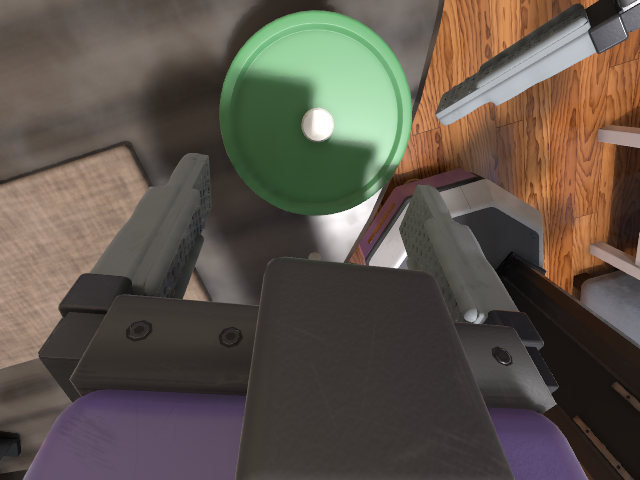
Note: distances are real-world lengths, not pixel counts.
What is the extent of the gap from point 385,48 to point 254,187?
0.09 metres

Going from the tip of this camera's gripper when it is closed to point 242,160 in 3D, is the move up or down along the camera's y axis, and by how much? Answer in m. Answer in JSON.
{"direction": "up", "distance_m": 0.019}

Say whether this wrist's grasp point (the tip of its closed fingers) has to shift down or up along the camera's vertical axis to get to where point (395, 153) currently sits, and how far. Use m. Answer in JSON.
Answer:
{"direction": "up", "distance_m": 0.023}

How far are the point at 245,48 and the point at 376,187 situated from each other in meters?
0.09

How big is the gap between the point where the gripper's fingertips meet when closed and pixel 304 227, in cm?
10.6

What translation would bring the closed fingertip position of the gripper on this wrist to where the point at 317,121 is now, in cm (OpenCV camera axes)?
(0.2, -3.6, 0.2)

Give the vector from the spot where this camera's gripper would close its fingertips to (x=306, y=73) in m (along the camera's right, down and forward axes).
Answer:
(-0.003, -0.056, -0.005)

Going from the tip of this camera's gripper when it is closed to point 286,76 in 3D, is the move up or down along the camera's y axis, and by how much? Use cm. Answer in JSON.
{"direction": "up", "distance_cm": 5.4}

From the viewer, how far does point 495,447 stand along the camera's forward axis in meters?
0.04

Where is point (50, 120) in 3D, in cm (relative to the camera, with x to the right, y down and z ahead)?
(-18.0, -8.0, 21.8)

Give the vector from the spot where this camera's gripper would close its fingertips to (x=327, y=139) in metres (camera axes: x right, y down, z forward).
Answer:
(0.007, -0.029, 0.008)

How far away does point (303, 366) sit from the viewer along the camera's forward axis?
0.04 meters

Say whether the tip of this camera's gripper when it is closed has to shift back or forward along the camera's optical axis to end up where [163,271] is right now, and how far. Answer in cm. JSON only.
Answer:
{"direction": "back", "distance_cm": 6.5}

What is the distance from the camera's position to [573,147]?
1.02m

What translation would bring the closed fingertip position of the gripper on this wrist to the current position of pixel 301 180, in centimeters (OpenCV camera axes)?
(-0.6, -1.0, 1.5)

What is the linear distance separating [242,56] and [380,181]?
88 mm

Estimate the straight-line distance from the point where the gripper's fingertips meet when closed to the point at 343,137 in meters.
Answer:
0.04

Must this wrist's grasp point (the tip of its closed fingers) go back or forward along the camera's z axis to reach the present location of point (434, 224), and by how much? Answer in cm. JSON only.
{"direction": "back", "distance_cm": 2.6}

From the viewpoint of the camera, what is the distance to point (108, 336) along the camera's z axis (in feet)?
0.21

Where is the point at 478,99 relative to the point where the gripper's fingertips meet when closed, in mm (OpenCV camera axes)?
(91, -56, 23)
